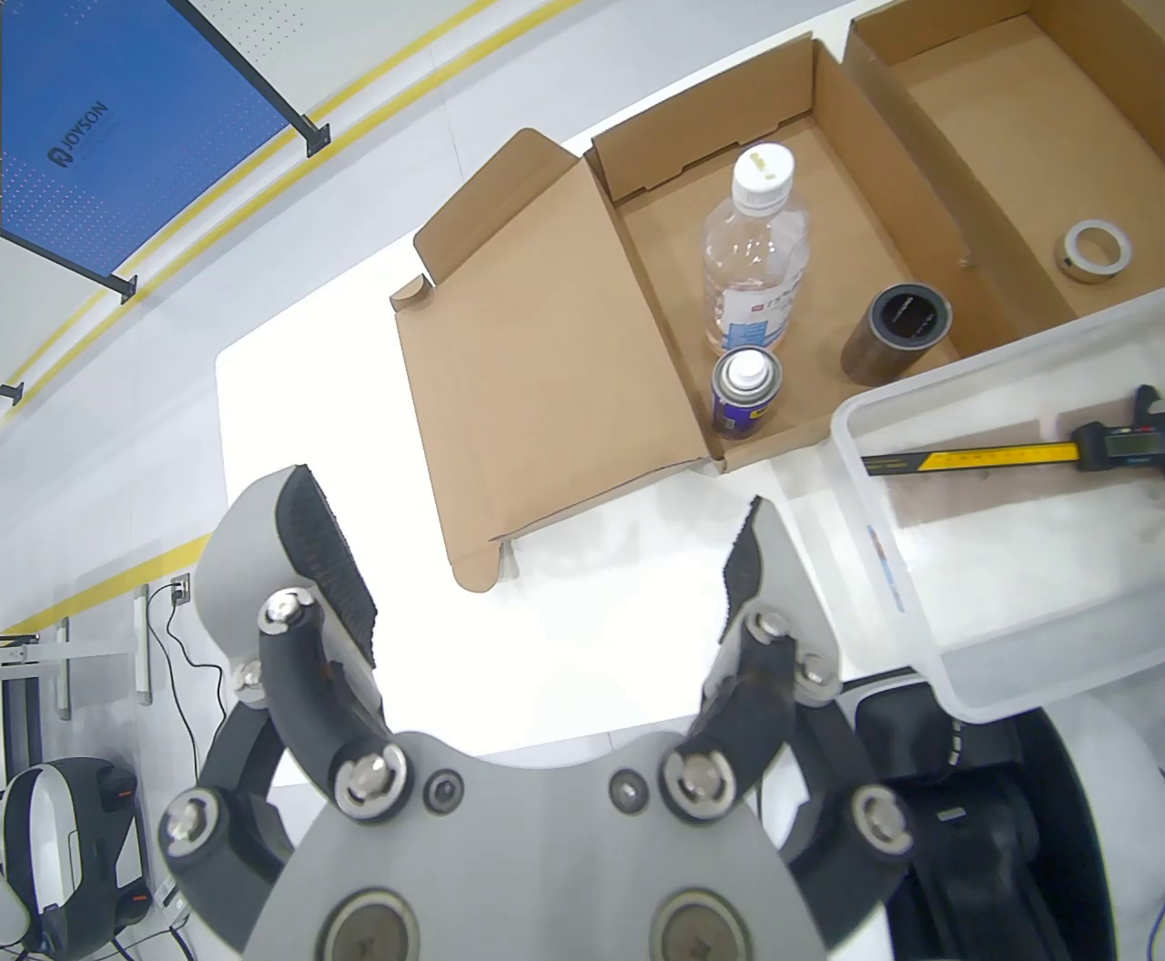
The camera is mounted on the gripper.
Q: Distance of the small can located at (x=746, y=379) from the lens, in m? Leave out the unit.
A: 0.280
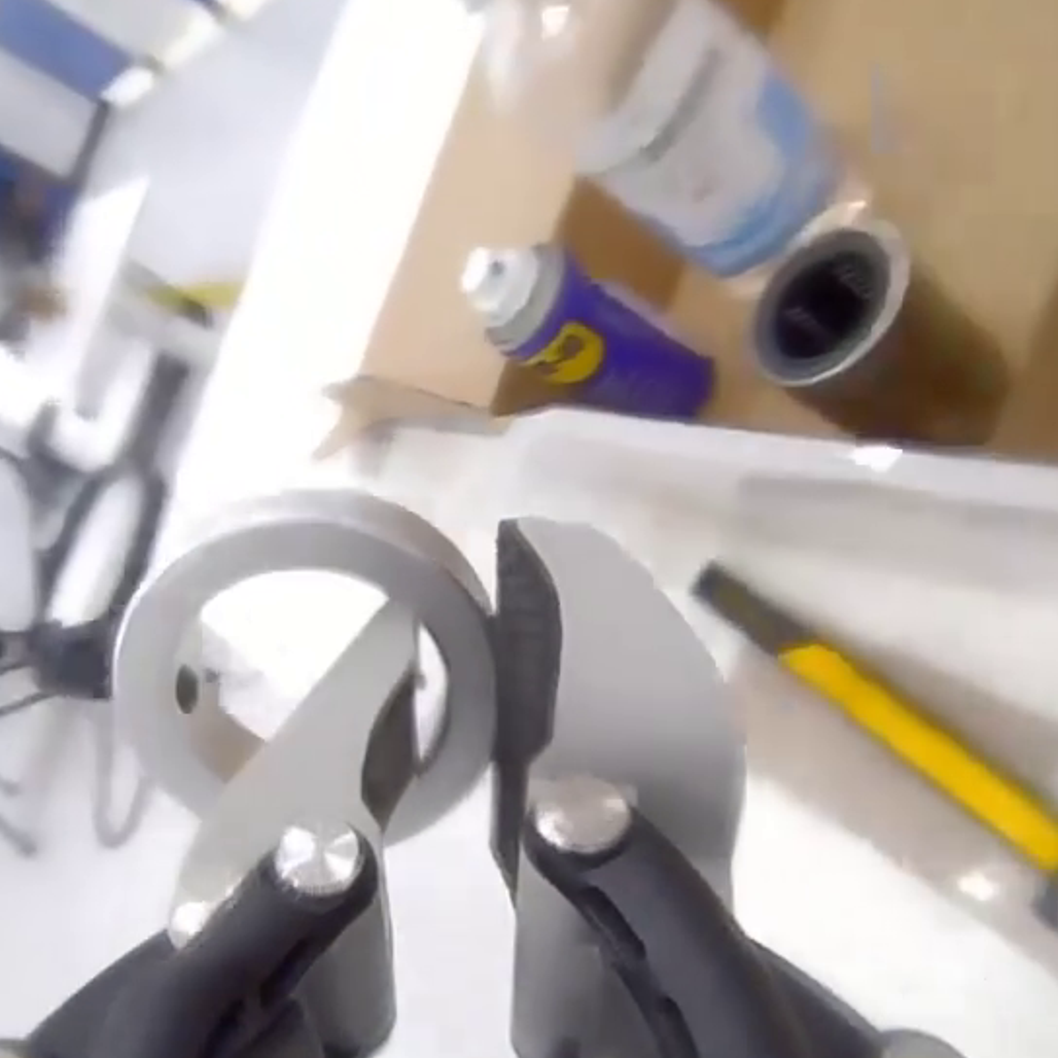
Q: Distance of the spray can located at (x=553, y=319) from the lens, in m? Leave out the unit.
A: 0.336
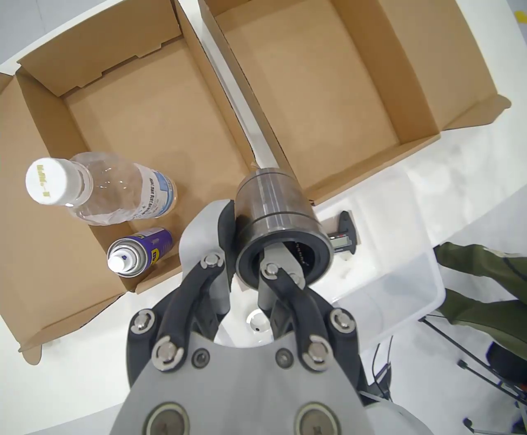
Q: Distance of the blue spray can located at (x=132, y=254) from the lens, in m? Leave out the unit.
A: 0.201
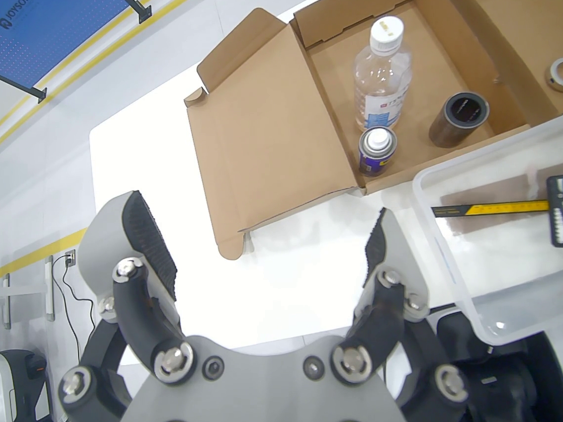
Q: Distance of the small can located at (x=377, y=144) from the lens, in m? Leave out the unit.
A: 0.280
